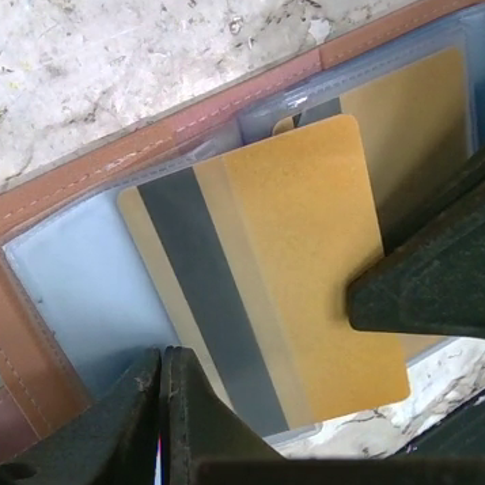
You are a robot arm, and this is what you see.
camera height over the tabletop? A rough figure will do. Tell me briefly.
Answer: The camera is at 13 cm.
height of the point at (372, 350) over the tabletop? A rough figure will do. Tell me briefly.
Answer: Its height is 2 cm.
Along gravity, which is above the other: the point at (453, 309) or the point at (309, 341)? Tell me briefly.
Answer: The point at (453, 309) is higher.
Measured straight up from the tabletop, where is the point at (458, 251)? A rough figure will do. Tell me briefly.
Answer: Its height is 4 cm.
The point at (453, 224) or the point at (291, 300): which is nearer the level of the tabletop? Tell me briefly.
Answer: It's the point at (291, 300).
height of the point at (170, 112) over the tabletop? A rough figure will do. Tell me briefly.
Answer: It's 0 cm up.
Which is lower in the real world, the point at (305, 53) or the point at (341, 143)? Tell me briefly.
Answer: It's the point at (305, 53).
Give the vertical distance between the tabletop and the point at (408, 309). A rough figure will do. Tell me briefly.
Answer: It's 4 cm up.
